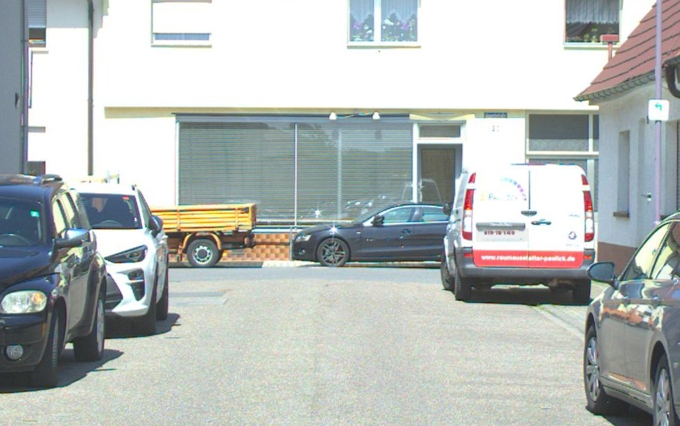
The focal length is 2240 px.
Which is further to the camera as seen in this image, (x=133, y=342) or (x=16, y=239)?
(x=133, y=342)

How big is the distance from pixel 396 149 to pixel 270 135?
4890 mm

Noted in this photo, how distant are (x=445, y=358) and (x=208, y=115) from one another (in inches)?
1139

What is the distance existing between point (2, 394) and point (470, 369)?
430cm

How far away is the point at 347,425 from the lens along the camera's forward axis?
570 inches

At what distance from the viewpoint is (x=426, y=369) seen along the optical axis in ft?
62.8

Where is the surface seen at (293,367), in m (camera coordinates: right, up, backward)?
(-0.39, -1.30, -18.97)

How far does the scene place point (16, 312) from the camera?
16.6 meters

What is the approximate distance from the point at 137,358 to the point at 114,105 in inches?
1139

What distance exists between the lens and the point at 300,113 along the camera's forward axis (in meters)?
48.9

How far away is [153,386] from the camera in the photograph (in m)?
17.4

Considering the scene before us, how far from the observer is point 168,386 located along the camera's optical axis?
17382 mm

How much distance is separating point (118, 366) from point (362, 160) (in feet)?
97.7

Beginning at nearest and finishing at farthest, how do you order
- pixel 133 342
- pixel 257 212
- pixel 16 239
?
1. pixel 16 239
2. pixel 133 342
3. pixel 257 212

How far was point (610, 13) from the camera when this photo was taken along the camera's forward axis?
49.2m

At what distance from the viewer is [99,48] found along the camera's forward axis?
160 feet

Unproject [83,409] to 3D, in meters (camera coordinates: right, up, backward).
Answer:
(-1.80, -1.37, -15.80)

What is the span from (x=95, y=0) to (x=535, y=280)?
21.2 meters

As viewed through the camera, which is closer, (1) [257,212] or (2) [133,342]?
(2) [133,342]

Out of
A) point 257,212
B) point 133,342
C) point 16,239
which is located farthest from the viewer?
point 257,212

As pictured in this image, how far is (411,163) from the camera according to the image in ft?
174

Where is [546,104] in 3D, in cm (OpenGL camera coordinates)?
(450, 234, -4871)
